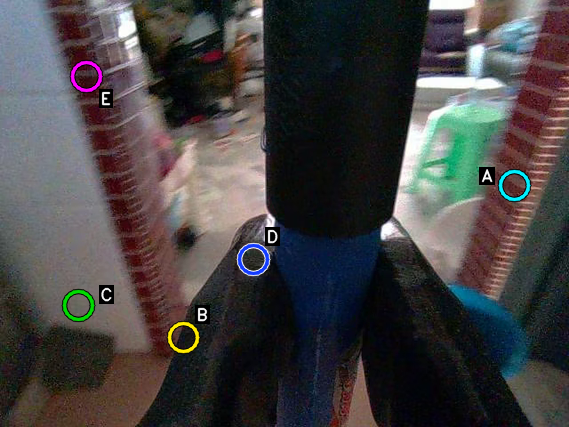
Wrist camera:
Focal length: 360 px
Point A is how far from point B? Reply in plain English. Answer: The distance of point B from point A is about 93.7 centimetres.
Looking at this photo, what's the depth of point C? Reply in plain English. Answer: From where the picture was taken, point C is about 86.9 centimetres away.
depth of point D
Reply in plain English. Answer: The estimated depth of point D from the camera is 6.9 centimetres.
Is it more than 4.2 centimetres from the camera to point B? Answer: Yes.
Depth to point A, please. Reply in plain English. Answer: Point A sits 82.4 centimetres from the camera.
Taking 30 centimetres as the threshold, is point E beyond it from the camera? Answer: Yes.
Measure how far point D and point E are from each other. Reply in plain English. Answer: The actual distance between point D and point E is close to 67.6 centimetres.
